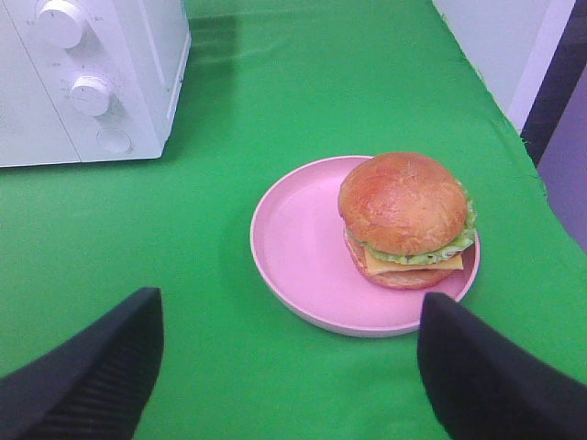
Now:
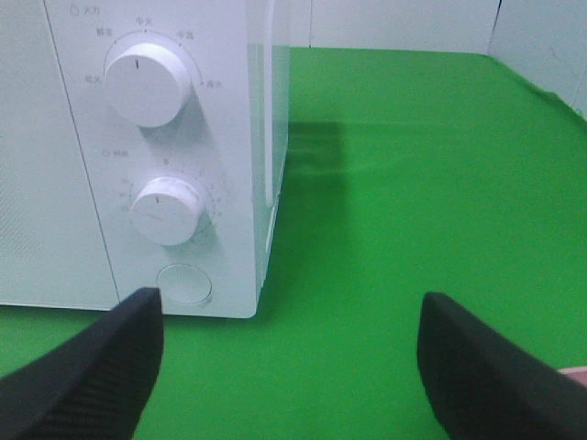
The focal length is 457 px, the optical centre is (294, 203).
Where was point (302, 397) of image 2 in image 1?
[190, 193]
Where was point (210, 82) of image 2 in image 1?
[96, 17]
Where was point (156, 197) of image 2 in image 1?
[81, 88]
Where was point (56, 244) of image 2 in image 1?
[31, 123]
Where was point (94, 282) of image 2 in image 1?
[60, 145]
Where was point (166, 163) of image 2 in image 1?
[83, 67]
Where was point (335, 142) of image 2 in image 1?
[231, 33]
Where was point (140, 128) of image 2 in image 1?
[63, 49]
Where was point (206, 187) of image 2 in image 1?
[110, 79]
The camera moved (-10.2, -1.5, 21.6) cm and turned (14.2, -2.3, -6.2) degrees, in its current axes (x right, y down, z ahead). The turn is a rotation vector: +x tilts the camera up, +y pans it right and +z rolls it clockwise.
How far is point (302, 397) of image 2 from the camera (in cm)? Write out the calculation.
Same point in image 1: (190, 193)
Lens distortion: small
Without the rotation = (190, 193) rotated by (-14.2, 2.3, 6.2) degrees = (203, 297)
Shift in y = 297 - 397 = -100 px
Pixels from centre = 297 - 203 = 94 px
Depth = (focal length * move down - pixels from centre * move ahead) / shift = (457 * (-1.5) - 94 * 21.6) / (-100) = (-685.5 - 2030.4) / (-100) = -2715.9 / (-100) = 27.2 cm
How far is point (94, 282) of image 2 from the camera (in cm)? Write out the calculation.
Same point in image 1: (60, 145)
Lens distortion: small
Without the rotation = (60, 145) rotated by (-14.2, 2.3, 6.2) degrees = (86, 235)
Shift in y = 235 - 282 = -47 px
Pixels from centre = 235 - 203 = 32 px
Depth = (focal length * move down - pixels from centre * move ahead) / shift = (457 * (-1.5) - 32 * 21.6) / (-47) = (-685.5 - 691.2) / (-47) = -1376.7 / (-47) = 29.3 cm
